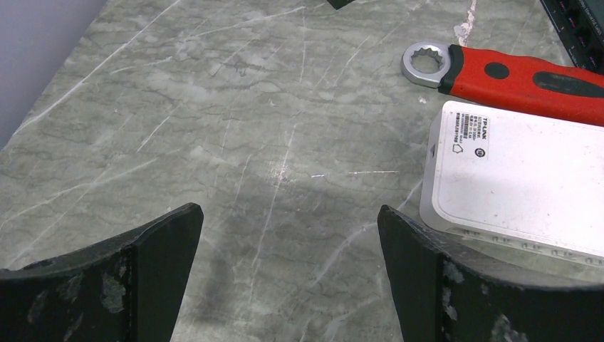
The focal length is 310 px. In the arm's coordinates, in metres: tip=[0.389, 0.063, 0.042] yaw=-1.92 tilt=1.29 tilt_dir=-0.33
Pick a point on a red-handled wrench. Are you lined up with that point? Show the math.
Red-handled wrench: pixel (516, 83)
Where the gripper would land, going straight down: (292, 223)
Offset right in the image: about 0.134 m
Offset up in the image: about 0.079 m
Image right, in the arm's axes = (cos(yaw), sin(yaw)) = (cos(-1.92), sin(-1.92)) = (-0.342, -0.940)
Image up, in the arm's axes = (-sin(yaw), cos(yaw)) = (0.940, -0.342)
Move = offset right * image right + offset up * image up = 0.134 * (-0.342, -0.940) + 0.079 * (0.940, -0.342) = (0.028, -0.153) m
Goal = tip + move = (0.389, 0.063) + (0.028, -0.153) = (0.417, -0.090) m
Length of the move = sqrt(0.028^2 + (-0.153)^2) = 0.156 m
Lined up (within 0.02 m)? 0.156 >= 0.02, so no
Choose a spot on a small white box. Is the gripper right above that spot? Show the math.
Small white box: pixel (512, 190)
Where the gripper would land, going straight down: (292, 223)
Offset right in the image: about 0.111 m
Offset up in the image: about 0.010 m
Image right, in the arm's axes = (cos(yaw), sin(yaw)) = (cos(-1.92), sin(-1.92)) = (-0.342, -0.940)
Image up, in the arm's axes = (-sin(yaw), cos(yaw)) = (0.940, -0.342)
Move = offset right * image right + offset up * image up = 0.111 * (-0.342, -0.940) + 0.010 * (0.940, -0.342) = (-0.029, -0.108) m
Goal = tip + move = (0.389, 0.063) + (-0.029, -0.108) = (0.360, -0.045) m
Length of the move = sqrt((-0.029)^2 + (-0.108)^2) = 0.112 m
Lined up (within 0.02 m)? 0.112 >= 0.02, so no
